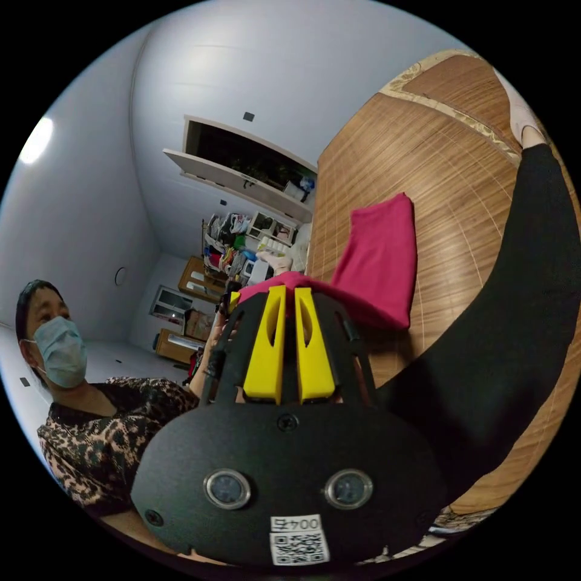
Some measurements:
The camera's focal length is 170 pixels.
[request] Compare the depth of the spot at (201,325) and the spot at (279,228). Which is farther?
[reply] Of the spot at (201,325) and the spot at (279,228), the more remote from the camera is the spot at (201,325).
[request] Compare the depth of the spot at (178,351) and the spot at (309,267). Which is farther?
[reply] Of the spot at (178,351) and the spot at (309,267), the more remote from the camera is the spot at (178,351).
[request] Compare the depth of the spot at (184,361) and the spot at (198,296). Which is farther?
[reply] Of the spot at (184,361) and the spot at (198,296), the more remote from the camera is the spot at (198,296).
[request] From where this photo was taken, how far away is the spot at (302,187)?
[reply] The spot at (302,187) is at a depth of 11.6 ft.
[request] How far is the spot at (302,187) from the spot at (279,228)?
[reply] The 3D distance between the spot at (302,187) and the spot at (279,228) comes to 4.5 ft.
